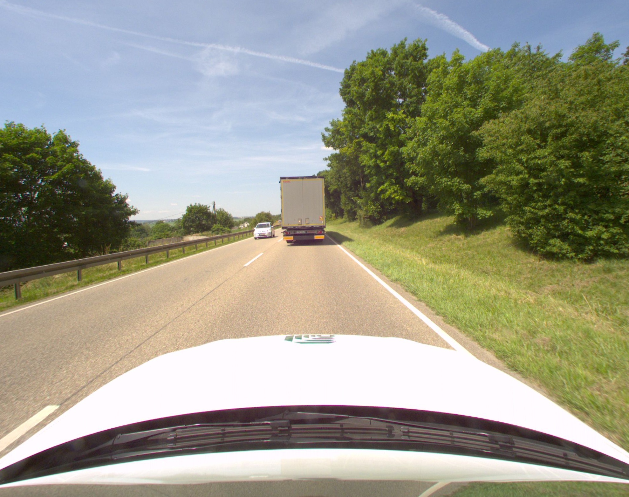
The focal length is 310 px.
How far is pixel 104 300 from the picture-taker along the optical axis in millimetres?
6603

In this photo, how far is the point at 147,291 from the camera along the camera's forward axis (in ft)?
23.7

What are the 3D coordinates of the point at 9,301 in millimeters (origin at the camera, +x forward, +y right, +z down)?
(7445, -7440, 1259)

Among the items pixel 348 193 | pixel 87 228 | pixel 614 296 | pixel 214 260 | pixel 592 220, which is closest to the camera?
pixel 614 296

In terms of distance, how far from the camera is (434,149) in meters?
15.6

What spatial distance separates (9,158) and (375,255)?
19925 millimetres

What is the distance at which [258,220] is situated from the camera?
6886 cm

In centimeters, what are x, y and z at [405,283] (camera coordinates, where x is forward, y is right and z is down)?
(690, 196, 74)

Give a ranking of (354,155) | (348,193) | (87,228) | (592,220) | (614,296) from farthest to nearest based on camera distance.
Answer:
(348,193) → (354,155) → (87,228) → (592,220) → (614,296)

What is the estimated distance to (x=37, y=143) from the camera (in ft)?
59.2

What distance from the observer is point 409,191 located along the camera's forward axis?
26511 millimetres

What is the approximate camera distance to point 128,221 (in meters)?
26.8

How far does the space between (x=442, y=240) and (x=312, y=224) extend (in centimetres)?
697

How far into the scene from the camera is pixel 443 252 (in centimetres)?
1310

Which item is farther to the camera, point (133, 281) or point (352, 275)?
point (133, 281)

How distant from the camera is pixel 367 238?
2203cm

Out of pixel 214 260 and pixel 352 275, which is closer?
pixel 352 275

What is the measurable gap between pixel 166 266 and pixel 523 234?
42.8 ft

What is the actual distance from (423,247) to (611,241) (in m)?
7.70

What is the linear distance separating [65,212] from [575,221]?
90.8 ft

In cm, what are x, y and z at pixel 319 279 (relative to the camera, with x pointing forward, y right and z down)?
(798, 12, 76)

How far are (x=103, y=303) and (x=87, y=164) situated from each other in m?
20.3

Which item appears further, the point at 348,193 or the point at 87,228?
the point at 348,193
